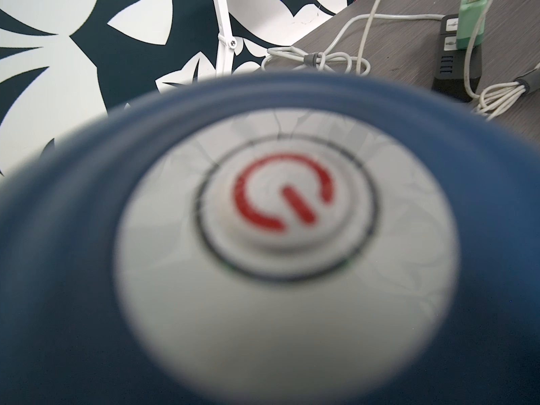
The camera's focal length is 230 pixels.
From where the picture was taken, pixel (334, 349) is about 8 cm away.
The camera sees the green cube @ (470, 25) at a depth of 25 cm.
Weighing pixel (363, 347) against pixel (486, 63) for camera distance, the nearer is pixel (363, 347).
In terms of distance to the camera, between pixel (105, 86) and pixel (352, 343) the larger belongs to pixel (105, 86).
